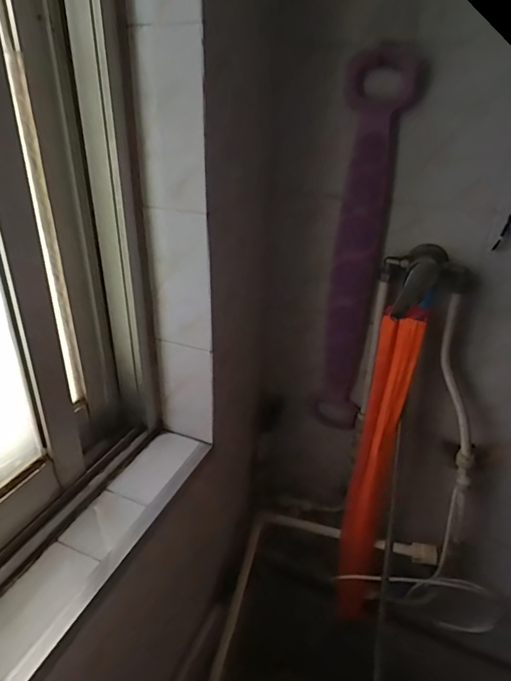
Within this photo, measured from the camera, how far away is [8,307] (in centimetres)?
49.3

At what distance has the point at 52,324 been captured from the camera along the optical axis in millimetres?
545

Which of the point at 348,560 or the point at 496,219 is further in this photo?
the point at 348,560

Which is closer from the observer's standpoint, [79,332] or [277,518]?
[79,332]

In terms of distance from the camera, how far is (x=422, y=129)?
690 millimetres

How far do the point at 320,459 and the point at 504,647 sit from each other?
0.551m

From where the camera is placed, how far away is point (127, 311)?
2.162ft

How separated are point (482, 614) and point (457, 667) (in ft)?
0.625

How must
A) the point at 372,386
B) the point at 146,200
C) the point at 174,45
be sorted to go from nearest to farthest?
the point at 174,45
the point at 146,200
the point at 372,386

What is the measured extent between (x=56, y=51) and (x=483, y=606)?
116.9cm

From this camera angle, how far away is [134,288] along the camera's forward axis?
0.644 meters

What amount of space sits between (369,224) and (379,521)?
1.841ft

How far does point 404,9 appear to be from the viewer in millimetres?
539

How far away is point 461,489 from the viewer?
30.28 inches

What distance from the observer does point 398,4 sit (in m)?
0.543

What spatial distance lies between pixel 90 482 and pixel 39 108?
484 millimetres

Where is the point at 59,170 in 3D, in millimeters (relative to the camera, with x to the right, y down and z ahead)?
(-237, -206, 548)

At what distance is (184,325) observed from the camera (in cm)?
66.8

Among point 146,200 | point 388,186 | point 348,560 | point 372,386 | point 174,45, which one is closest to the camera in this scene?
point 174,45

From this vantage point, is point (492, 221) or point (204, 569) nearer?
point (492, 221)

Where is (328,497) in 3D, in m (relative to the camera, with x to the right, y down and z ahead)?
(0.153, 0.328, 0.946)

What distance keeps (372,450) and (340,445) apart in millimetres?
88

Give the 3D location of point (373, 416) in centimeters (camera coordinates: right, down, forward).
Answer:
(20.2, 13.0, 77.1)
